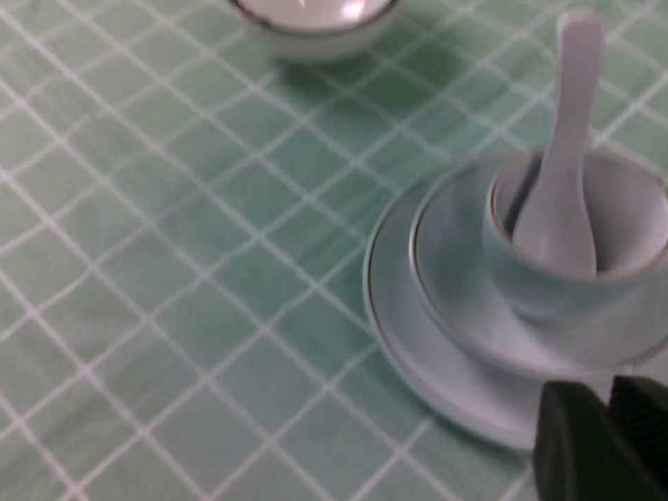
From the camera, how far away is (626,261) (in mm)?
250

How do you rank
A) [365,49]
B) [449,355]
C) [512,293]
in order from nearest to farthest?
[512,293] < [449,355] < [365,49]

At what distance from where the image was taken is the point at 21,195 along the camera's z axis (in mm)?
385

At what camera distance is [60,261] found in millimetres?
360

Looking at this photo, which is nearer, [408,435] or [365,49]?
[408,435]

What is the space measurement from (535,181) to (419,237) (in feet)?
0.194

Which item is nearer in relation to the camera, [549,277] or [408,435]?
[549,277]

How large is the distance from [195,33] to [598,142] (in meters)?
0.279

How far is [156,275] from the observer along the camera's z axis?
13.85 inches

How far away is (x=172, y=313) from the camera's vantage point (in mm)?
340

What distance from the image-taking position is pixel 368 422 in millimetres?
304

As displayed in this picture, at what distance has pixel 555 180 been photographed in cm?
27.4

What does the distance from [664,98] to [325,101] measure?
0.216 m

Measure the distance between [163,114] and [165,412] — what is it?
0.639 ft

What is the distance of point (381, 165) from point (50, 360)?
0.210 meters

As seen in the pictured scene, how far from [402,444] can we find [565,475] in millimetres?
221

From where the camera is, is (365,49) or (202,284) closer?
(202,284)

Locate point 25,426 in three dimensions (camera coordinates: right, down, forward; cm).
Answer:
(-14.9, 8.5, 31.4)

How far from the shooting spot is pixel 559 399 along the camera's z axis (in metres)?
0.100

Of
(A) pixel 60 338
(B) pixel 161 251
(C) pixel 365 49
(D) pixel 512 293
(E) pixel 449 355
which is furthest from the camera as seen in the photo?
(C) pixel 365 49

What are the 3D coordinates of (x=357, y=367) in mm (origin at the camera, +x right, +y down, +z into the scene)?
(12, 59, 318)

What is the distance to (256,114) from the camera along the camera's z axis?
0.408m

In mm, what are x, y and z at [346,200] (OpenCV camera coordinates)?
(7, -30, 370)
